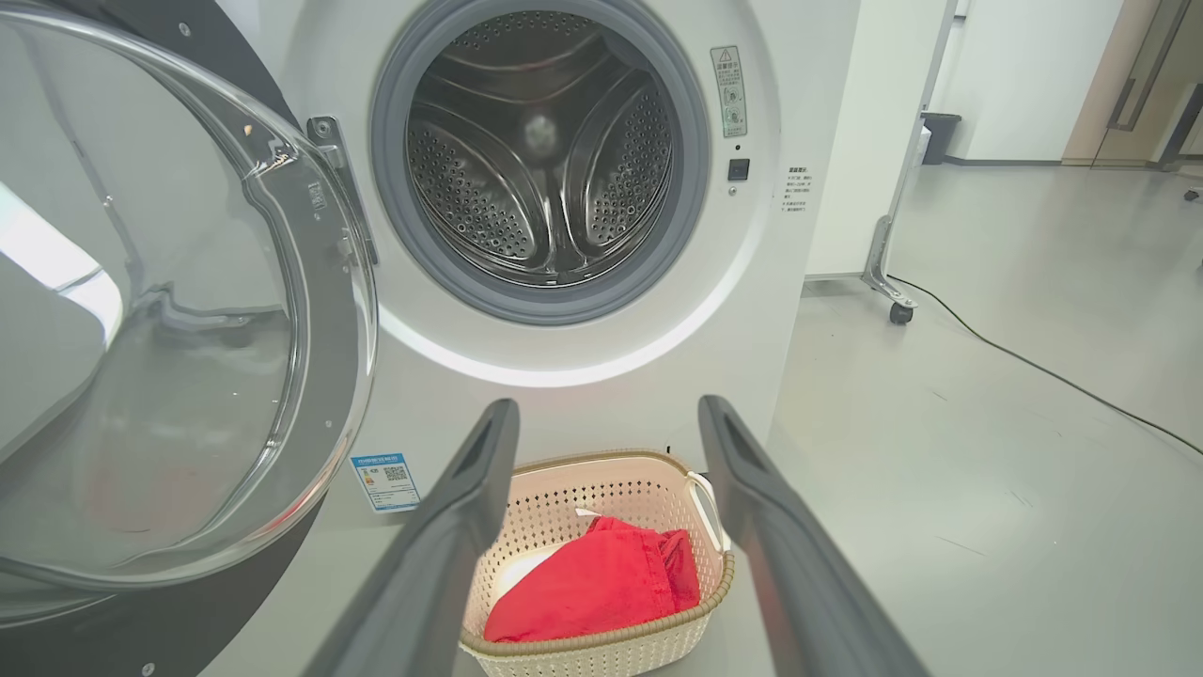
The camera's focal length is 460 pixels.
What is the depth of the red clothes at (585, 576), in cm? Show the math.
Physical size: about 19.4 cm
Edges: (508, 590), (693, 557)
Size in pixels = sqrt((693 - 508)^2 + (590 - 557)^2) = 188 px
Distance = focal length * physical size / size in pixels = 460 * 19.4 / 188 = 47.5 cm
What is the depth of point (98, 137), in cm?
19.2
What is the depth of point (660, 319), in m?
0.529
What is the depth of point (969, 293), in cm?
122.1
